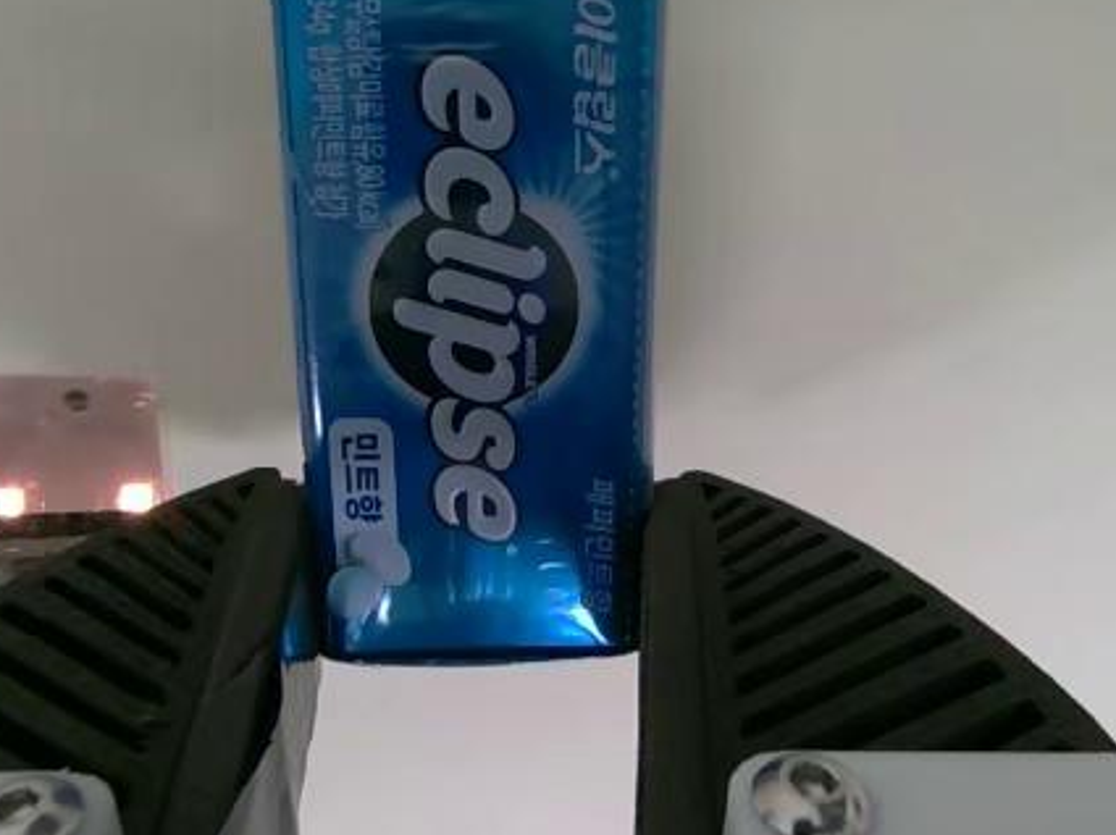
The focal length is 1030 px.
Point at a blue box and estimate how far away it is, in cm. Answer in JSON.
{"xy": [576, 298], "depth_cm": 10.8}
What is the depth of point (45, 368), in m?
0.138
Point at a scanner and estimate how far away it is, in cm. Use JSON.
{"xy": [38, 442], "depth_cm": 14.2}
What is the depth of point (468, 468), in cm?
11.3
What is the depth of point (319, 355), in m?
0.109
